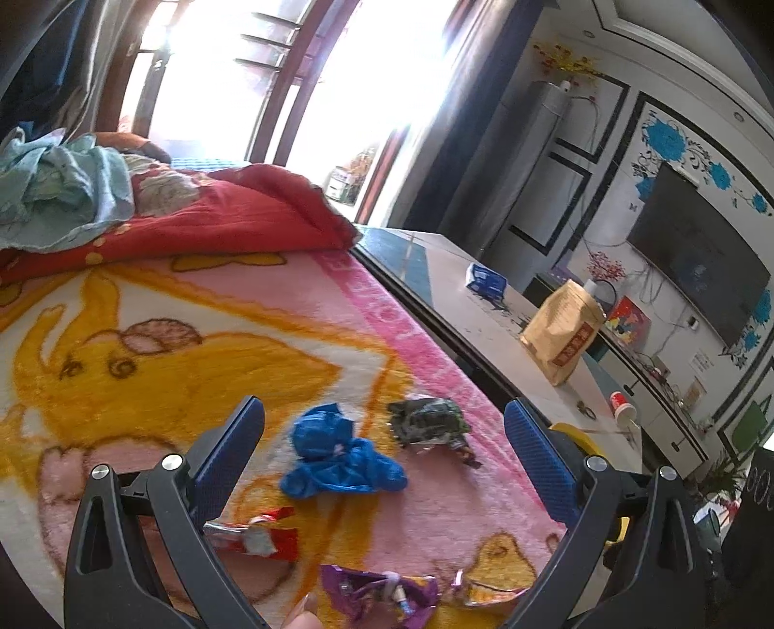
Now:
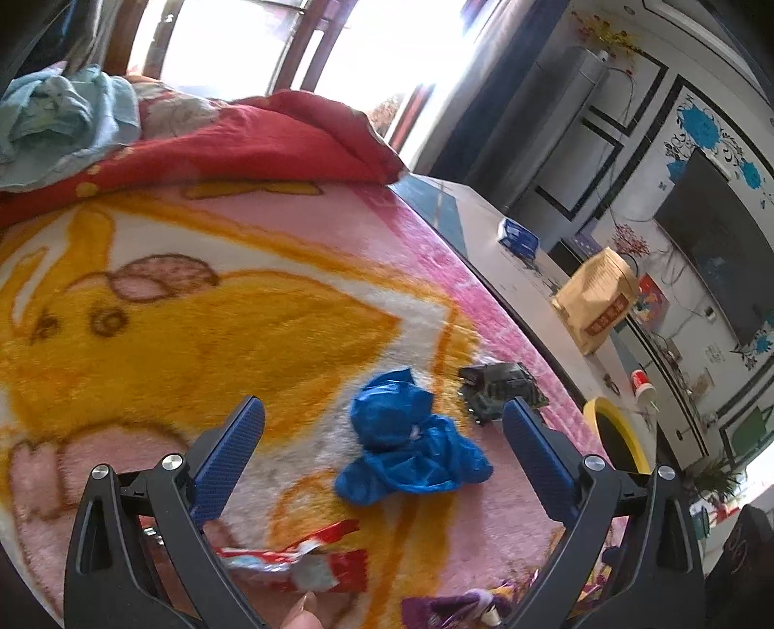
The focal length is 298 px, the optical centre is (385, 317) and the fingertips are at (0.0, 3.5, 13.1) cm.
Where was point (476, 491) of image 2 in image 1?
[399, 498]
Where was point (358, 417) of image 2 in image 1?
[294, 435]
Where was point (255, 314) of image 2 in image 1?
[228, 365]
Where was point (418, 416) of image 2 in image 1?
[343, 438]
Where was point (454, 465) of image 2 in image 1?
[370, 474]
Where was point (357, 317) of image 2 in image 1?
[305, 367]
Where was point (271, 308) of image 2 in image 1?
[240, 361]
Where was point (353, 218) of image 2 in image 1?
[310, 284]
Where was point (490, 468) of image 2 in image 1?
[404, 479]
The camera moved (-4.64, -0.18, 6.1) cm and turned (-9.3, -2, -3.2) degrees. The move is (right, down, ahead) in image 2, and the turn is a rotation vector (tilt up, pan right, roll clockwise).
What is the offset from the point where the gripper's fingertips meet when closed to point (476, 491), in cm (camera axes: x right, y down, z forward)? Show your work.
Match in image 1: (399, 498)
Lens distortion: too large to triangulate
Depth ≈ 15.7 cm
Right of the camera ≈ 5.7 cm
Down from the camera ≈ 10.8 cm
From the fingertips = (right, down, depth) − fingertips = (5.7, 10.8, 15.7) − (0.0, 3.5, 13.1) = (5.7, 7.3, 2.6) cm
Between the fingers? no
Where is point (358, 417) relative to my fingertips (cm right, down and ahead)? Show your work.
Match in image 1: (294, 435)
Lens distortion: too large to triangulate
Depth ≈ 13.7 cm
Right of the camera ≈ -1.3 cm
Down from the camera ≈ 4.8 cm
From the fingertips = (right, down, depth) − fingertips = (-1.3, 4.8, 13.7) − (0.0, 3.5, 13.1) = (-1.3, 1.3, 0.6) cm
Between the fingers? maybe
